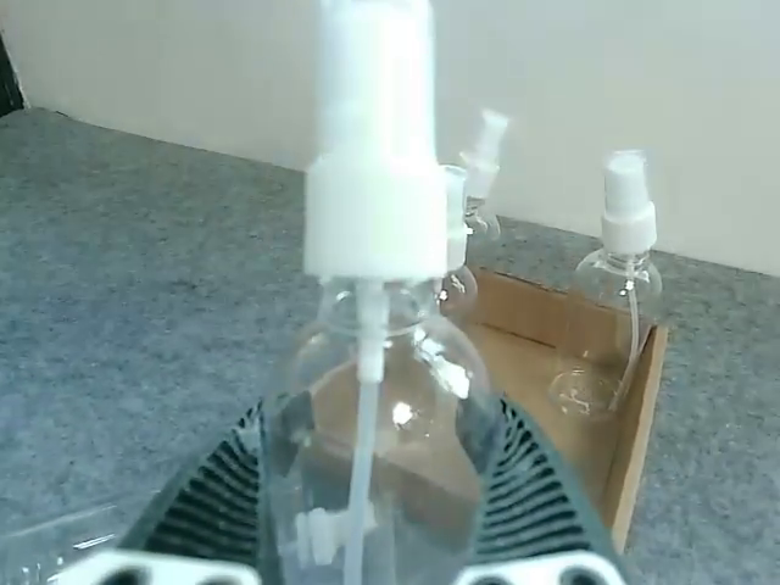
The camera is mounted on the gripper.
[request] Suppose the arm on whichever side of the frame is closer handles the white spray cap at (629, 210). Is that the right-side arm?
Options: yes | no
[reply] yes
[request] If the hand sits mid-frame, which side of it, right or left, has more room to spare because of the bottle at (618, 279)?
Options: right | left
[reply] left
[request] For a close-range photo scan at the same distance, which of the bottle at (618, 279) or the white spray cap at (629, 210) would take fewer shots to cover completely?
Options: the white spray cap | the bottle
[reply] the white spray cap
